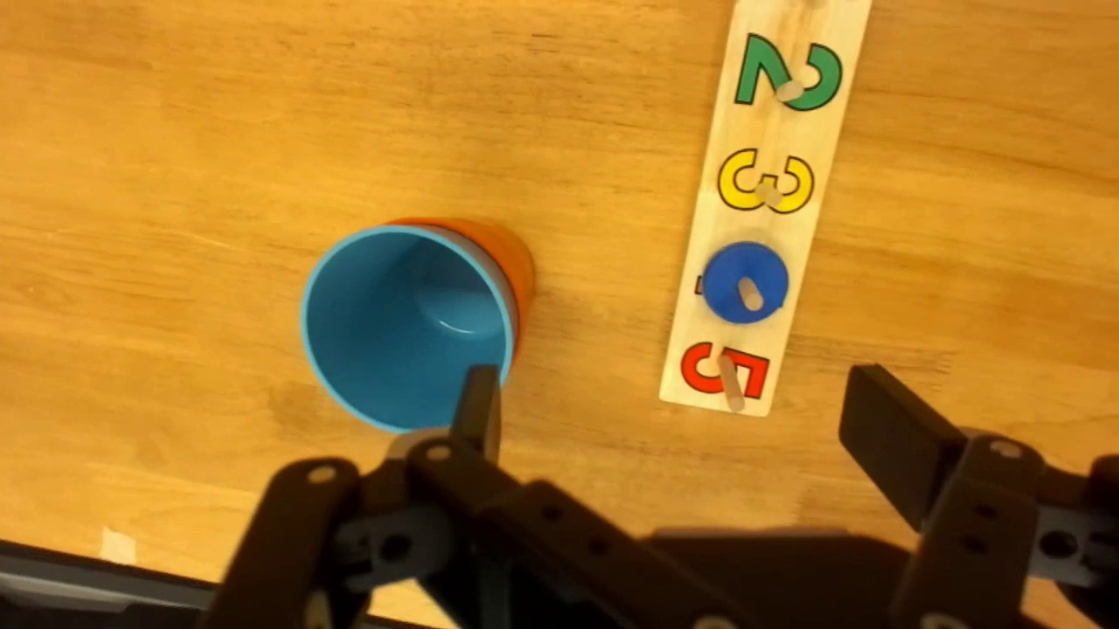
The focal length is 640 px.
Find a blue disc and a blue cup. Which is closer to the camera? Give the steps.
Blue disc: at (744, 259), depth ≈ 28.9 cm
Blue cup: at (409, 302), depth ≈ 32.5 cm
Compare the depths: 28.9 < 32.5
Answer: blue disc
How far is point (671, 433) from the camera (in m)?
0.338
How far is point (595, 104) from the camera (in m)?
0.300
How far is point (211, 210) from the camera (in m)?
0.345
